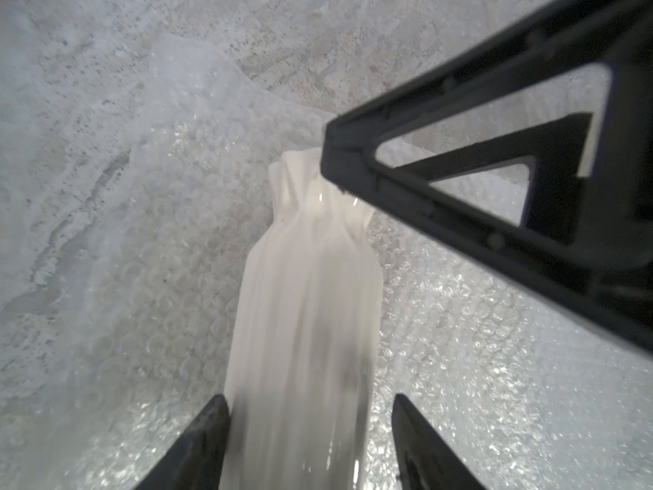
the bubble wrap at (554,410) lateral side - right
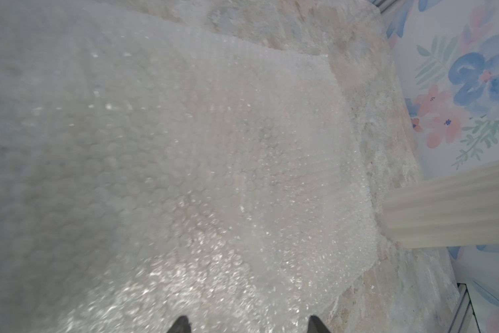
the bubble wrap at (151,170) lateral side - left
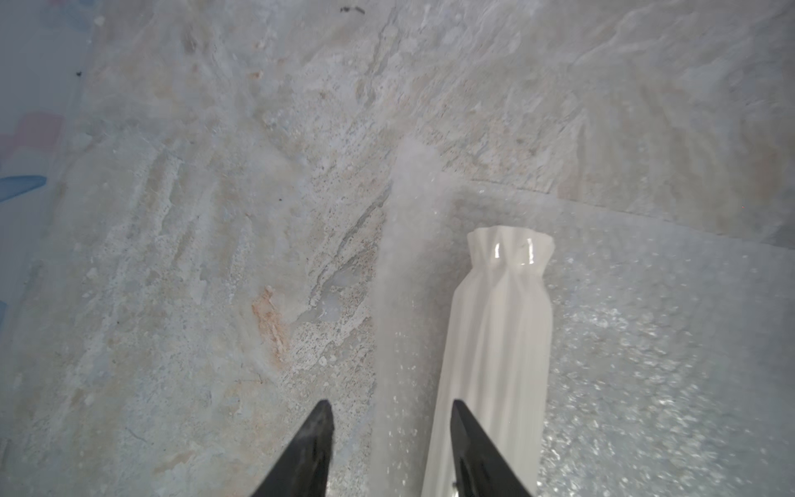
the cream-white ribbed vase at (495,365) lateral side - right
